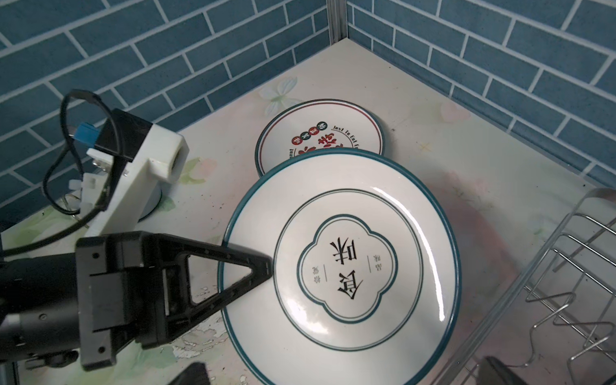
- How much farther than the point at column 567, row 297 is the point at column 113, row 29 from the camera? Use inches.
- 7.6 inches
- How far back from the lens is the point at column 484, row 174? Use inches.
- 15.2 inches
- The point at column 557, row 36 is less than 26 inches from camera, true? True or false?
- true
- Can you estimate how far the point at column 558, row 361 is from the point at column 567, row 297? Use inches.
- 2.8 inches
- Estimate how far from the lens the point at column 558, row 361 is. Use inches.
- 9.6 inches
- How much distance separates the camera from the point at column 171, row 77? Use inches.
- 21.6 inches
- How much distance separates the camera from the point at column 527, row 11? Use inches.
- 13.8 inches
